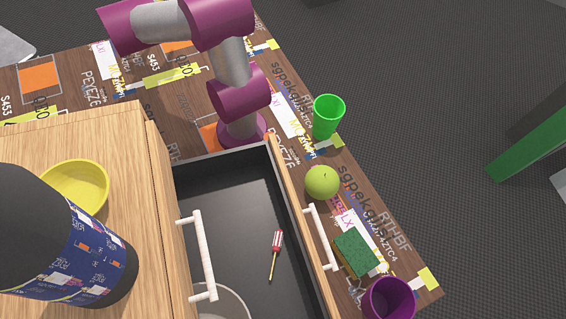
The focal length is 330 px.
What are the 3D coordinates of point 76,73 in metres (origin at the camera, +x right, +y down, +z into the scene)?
(-0.600, -0.250, 0.951)

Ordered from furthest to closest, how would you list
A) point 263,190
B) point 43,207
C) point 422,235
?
point 422,235
point 263,190
point 43,207

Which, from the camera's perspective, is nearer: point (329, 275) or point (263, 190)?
point (263, 190)

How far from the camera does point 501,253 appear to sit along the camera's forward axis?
1.68 m

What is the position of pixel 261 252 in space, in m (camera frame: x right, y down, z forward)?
(-0.039, 0.172, 0.605)

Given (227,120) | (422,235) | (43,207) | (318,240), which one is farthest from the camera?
(422,235)

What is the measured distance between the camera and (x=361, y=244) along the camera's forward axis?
0.72 m

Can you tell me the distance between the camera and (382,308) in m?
0.69

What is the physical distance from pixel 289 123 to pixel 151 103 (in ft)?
1.27

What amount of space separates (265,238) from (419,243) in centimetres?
132.0

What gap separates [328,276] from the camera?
0.72m

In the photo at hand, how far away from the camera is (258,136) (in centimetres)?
84.3

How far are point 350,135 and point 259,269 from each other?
4.906ft

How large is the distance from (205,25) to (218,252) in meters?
0.41

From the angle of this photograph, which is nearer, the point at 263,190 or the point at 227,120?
the point at 263,190

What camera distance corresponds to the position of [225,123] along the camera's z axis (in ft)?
2.40

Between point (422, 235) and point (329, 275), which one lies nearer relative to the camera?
point (329, 275)

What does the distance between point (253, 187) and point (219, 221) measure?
0.10 meters

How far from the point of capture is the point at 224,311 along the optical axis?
1.792 ft

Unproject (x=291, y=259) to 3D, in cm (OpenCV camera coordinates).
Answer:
(1.6, 18.3, 60.3)

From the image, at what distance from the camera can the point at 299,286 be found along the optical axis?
581 millimetres

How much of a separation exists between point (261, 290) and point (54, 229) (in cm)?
41.7

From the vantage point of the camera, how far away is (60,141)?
43.8 centimetres
